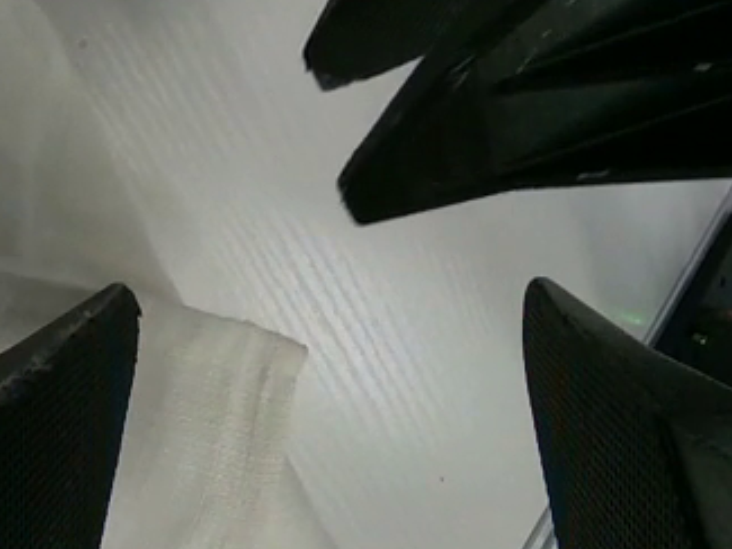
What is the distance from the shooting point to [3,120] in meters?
0.155

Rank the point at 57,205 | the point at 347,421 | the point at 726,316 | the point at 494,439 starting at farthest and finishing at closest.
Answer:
the point at 726,316
the point at 494,439
the point at 347,421
the point at 57,205

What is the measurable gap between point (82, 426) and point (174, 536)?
68mm

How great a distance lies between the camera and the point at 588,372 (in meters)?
0.112

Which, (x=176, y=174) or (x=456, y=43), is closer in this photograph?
(x=456, y=43)

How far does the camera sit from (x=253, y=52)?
0.730 feet

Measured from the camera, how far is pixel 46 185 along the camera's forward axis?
0.163 m

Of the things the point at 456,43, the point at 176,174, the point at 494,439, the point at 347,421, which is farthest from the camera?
the point at 494,439

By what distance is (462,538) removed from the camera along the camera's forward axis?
1.225 feet

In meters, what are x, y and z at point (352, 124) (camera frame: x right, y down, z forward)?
(-0.004, -0.044, 0.259)

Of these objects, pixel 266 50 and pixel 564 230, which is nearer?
pixel 266 50

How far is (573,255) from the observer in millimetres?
392

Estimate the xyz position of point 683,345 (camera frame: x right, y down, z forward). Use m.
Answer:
(0.173, 0.038, 0.493)

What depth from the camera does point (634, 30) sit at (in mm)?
134

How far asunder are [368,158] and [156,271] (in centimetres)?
7.5

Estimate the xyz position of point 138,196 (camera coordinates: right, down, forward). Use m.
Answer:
(-0.054, -0.018, 0.206)

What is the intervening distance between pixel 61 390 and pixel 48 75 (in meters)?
0.083

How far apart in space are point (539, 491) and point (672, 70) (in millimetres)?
317

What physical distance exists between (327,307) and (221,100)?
3.10 inches

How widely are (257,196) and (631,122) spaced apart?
11.4 centimetres

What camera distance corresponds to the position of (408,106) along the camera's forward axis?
0.470 ft

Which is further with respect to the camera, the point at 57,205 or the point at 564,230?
the point at 564,230

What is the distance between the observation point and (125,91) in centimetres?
19.6
